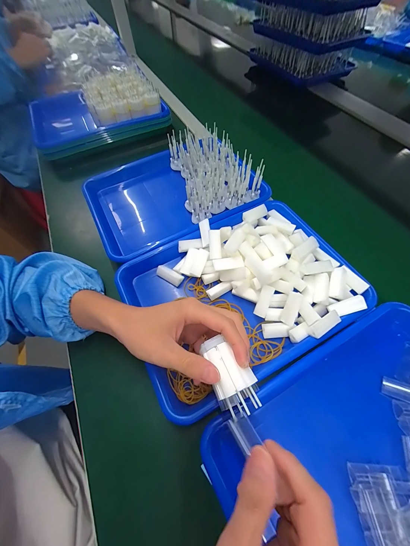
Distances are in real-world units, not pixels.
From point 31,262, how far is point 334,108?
1115 mm

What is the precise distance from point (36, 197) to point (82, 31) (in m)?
0.860

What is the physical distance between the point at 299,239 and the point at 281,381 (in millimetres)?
220

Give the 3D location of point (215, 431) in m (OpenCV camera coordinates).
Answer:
(0.011, 0.176, 0.248)

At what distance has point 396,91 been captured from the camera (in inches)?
50.15

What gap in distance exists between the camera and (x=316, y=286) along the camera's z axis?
1.066 ft

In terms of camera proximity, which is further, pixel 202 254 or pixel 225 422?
pixel 202 254

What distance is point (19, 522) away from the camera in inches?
10.57

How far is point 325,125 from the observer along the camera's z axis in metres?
0.916

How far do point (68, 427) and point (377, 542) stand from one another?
46.6 centimetres

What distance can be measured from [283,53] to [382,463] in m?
1.093

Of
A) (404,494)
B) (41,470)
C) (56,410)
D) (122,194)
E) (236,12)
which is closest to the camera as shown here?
(404,494)

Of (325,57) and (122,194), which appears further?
(325,57)

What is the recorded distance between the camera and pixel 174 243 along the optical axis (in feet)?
1.239

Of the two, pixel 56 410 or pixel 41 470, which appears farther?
pixel 56 410

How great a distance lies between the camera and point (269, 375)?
0.272m

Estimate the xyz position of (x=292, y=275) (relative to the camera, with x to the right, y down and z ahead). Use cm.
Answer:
(13.4, 0.4, 34.2)

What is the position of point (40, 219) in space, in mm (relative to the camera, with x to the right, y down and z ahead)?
(-1093, -356, 1478)

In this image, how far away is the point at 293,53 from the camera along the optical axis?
2.388 feet

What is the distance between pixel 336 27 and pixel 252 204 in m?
0.693

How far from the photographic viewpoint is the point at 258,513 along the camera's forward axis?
133mm

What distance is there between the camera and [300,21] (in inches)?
26.57

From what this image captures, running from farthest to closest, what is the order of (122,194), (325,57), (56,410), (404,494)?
(325,57)
(122,194)
(56,410)
(404,494)
